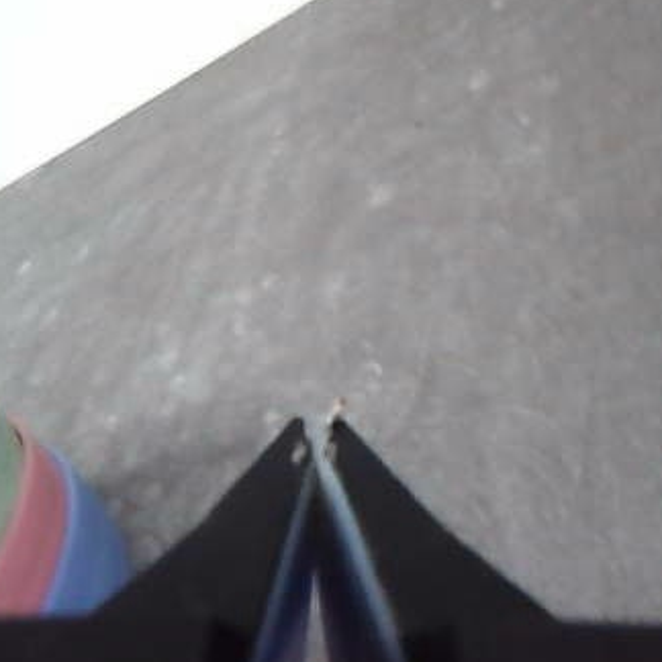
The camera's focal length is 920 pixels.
<question>left or right: gripper position relative to the blue bowl seen at column 92, row 571 in the image? Answer in JSON.</question>
<answer>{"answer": "right"}</answer>
<question>Should the gripper be moved down or up in the picture so that it moves toward the blue bowl seen at column 92, row 571? Answer in JSON.</question>
<answer>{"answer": "down"}</answer>
